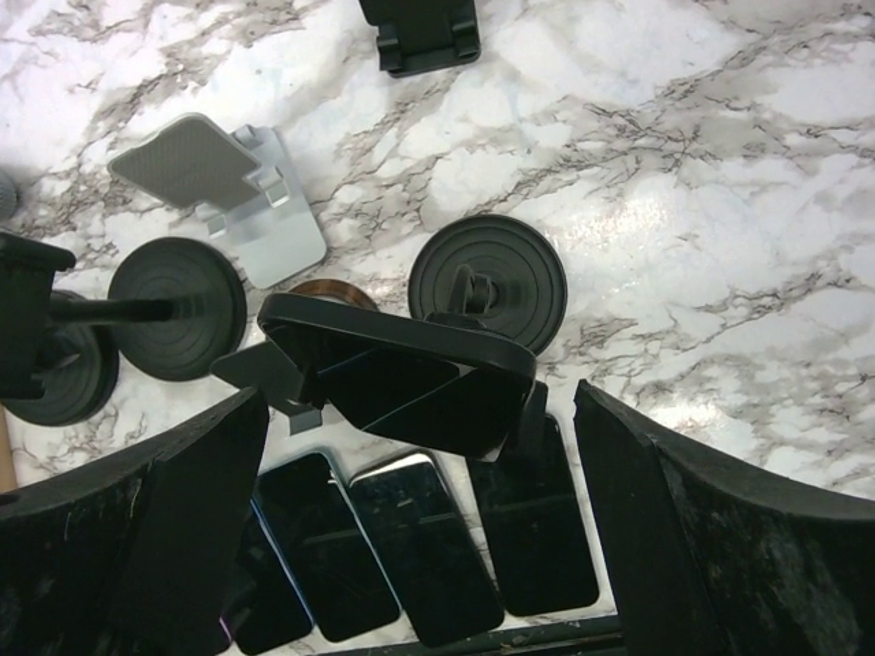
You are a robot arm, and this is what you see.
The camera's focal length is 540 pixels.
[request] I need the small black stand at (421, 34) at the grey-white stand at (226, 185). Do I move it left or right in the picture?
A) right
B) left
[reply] B
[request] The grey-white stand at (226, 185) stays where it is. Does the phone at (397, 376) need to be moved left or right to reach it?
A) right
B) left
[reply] B
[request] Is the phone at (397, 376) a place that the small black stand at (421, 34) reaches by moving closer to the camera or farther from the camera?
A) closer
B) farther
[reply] A
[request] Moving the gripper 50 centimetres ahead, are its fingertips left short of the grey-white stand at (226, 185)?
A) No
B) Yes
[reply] A
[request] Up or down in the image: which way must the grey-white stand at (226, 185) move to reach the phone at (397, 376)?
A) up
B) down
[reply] B
